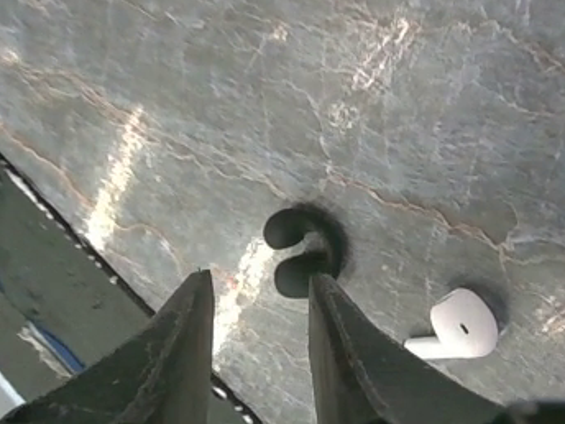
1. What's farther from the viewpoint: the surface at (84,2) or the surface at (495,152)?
surface at (84,2)
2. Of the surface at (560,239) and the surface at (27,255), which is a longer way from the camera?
surface at (27,255)
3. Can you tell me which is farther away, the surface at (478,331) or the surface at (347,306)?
surface at (478,331)
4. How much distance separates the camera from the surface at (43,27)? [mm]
233
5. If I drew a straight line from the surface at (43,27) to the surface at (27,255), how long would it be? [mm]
105
